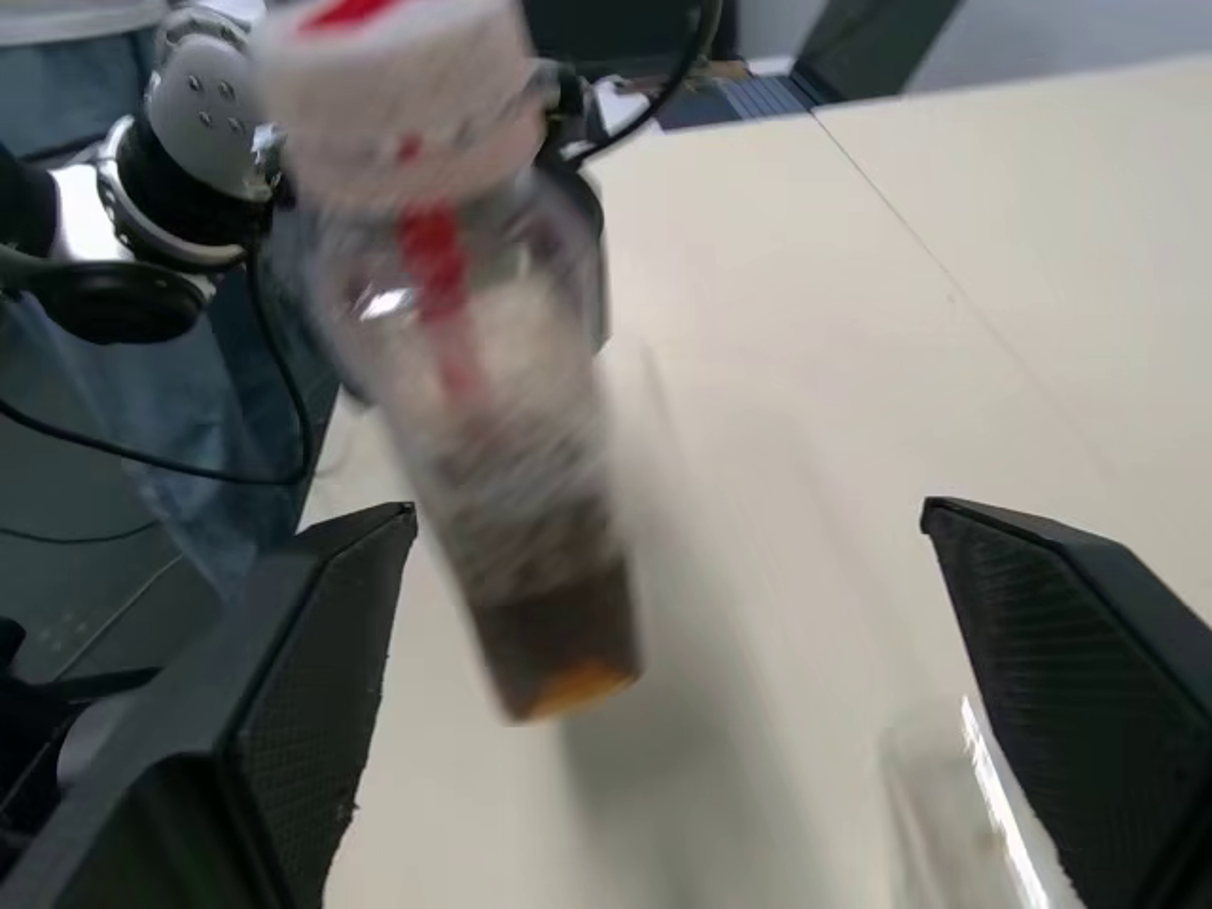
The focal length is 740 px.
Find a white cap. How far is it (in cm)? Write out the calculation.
Position in the image: (406, 103)
Opposite edges: (270, 117), (532, 79)
Size in pixels = √((532 − 270)² + (117 − 79)²) = 265 px
True size ≈ 4.1 cm
Distance = focal length × true size / size in pixels = 740 × 4.1 / 265 = 11.4 cm
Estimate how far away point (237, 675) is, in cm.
6.1
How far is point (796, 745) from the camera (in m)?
0.26
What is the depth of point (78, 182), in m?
0.29
